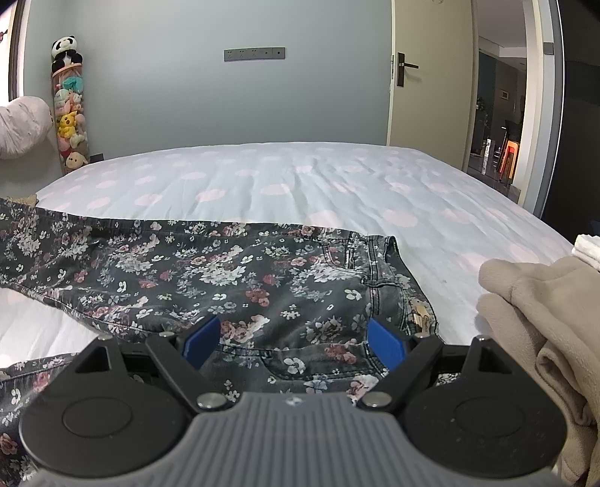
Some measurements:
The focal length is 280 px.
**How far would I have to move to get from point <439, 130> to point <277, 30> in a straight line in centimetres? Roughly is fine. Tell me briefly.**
Approximately 138 centimetres.

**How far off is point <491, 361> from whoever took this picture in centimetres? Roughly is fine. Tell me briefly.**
The depth is 7 centimetres.

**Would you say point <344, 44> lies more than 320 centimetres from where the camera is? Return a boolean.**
false

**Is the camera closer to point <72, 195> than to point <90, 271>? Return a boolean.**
false

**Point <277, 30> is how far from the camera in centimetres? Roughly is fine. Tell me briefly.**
It's roughly 147 centimetres from the lens.

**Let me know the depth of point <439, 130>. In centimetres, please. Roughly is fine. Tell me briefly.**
Around 177 centimetres.

